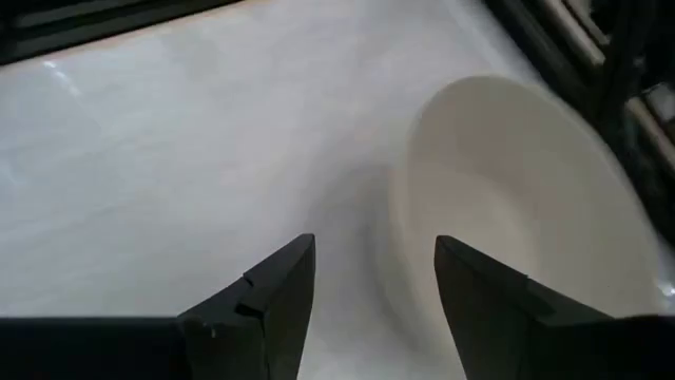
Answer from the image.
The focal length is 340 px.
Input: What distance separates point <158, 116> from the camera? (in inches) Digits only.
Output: 7.7
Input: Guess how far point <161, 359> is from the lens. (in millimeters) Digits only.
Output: 35
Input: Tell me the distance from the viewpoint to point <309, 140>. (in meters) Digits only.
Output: 0.240
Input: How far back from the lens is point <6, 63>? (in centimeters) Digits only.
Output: 17.2
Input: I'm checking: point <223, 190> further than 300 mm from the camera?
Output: No
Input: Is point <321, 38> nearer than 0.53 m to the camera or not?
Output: Yes
